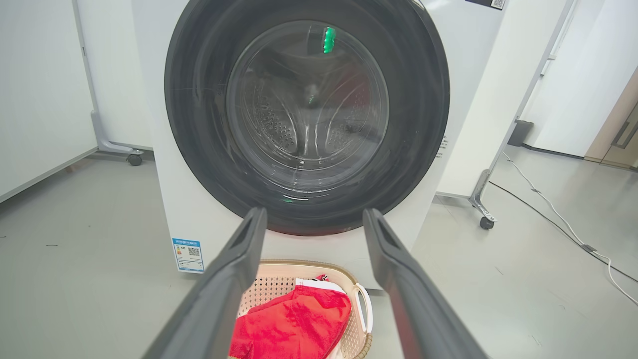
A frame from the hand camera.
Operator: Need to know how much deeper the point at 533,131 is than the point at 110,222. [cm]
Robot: 195.4 cm.
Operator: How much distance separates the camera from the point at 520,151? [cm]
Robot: 276.0 cm.
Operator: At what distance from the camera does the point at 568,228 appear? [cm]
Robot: 122.5 cm.
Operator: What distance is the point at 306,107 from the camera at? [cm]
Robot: 46.6 cm.
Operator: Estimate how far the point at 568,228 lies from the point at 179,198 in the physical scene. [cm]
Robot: 175.9 cm.
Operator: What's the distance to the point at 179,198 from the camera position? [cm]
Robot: 50.7 cm.
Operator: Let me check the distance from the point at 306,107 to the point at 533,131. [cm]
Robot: 340.1 cm.
